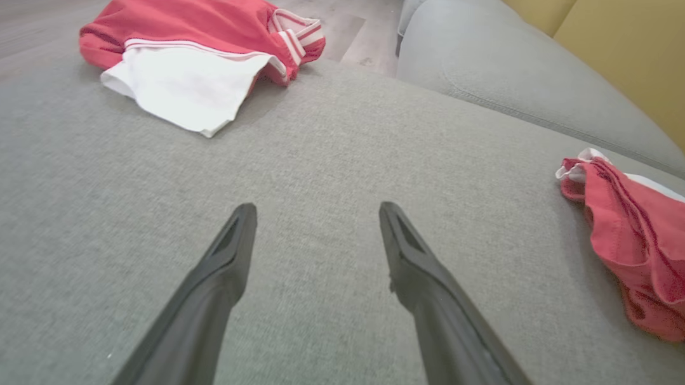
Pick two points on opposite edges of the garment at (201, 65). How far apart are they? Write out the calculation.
Real size ≈ 18.9 cm
Edges: (89, 63), (298, 68)
Apparent size = √((298 − 89)² + (68 − 63)²) = 209 px
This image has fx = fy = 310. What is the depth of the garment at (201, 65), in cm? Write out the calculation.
Distance from the camera = focal length × real size ÷ apparent size = 310 × 18.9 ÷ 209 = 28.0 cm
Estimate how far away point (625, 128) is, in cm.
56.3
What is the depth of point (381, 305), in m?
0.164
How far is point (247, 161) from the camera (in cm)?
21.8
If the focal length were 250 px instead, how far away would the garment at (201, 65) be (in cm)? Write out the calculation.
Distance from the camera = focal length × real size ÷ apparent size = 250 × 18.9 ÷ 209 = 22.6 cm
